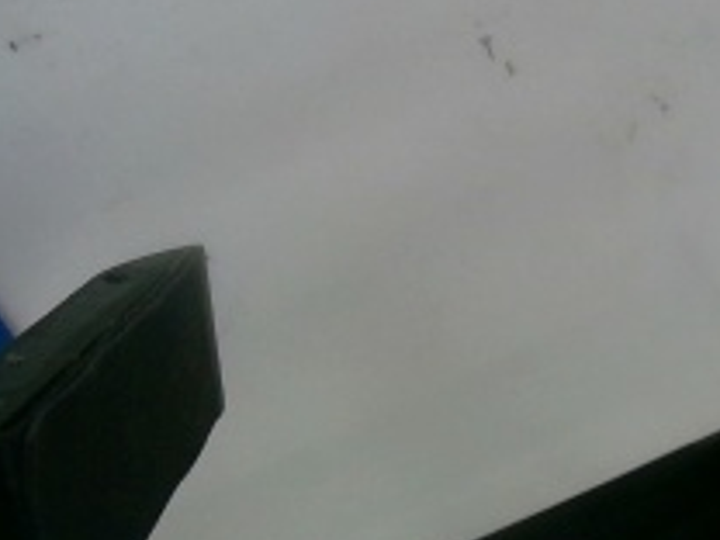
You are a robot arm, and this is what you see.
- From the camera, how far is the surface at (202, 46)?
a. 0.430 m b. 0.132 m c. 0.073 m d. 0.238 m
- d. 0.238 m
- Judging from the image, how far is the stained sheet near (486, 126) from the surface at (437, 212)?
a. 0.017 m b. 0.062 m c. 0.033 m
- c. 0.033 m
- Which is the more faraway one, the surface at (410, 482) or the stained sheet near (486, 126)?
a. the stained sheet near (486, 126) b. the surface at (410, 482)
- b. the surface at (410, 482)
- What's the depth to the surface at (427, 230)?
a. 0.251 m b. 0.397 m
- a. 0.251 m
